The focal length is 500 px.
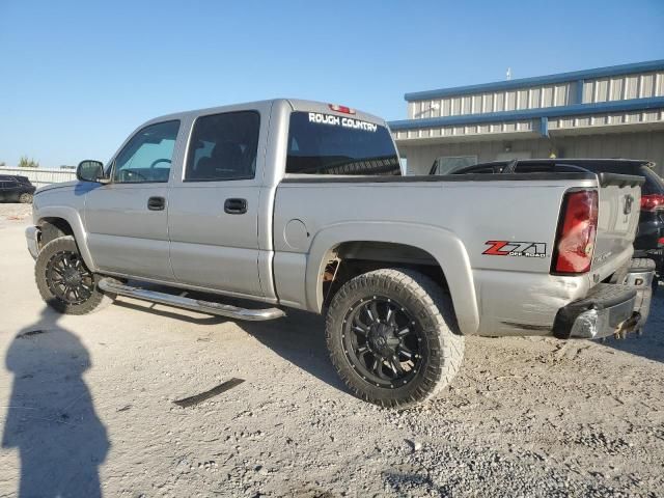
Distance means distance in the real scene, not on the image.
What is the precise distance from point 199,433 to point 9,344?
2.56 metres

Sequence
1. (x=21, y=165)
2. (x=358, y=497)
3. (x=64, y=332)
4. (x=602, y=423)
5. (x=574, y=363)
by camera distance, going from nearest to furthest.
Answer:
1. (x=358, y=497)
2. (x=602, y=423)
3. (x=574, y=363)
4. (x=64, y=332)
5. (x=21, y=165)

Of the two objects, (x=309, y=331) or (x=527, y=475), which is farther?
(x=309, y=331)

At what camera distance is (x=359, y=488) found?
240 centimetres

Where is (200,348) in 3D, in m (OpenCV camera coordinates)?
(-1.16, 0.87, 4.41)

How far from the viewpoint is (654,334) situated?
189 inches

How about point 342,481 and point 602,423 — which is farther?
point 602,423

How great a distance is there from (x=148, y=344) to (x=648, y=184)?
19.1 feet

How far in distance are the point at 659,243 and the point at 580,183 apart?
402cm

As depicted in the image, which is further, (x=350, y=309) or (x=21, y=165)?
(x=21, y=165)

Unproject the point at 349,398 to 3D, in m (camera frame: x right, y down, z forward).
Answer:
(0.12, 1.02, 3.41)

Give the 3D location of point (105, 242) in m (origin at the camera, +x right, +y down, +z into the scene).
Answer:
(-2.15, -0.06, 4.75)

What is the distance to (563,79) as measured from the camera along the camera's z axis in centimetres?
1245

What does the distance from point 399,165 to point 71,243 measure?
3.47 metres

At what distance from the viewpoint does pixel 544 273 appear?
2.65 metres

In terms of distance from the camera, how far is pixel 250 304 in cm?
555

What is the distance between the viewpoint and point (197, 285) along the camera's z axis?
4.21 meters

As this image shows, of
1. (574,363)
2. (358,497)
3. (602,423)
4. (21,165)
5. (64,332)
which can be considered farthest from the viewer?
(21,165)

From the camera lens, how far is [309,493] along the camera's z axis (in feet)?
7.75

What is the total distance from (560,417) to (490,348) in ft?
4.29

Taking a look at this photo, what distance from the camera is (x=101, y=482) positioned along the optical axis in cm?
241

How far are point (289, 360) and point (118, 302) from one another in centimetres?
288

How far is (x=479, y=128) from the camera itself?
41.8 feet
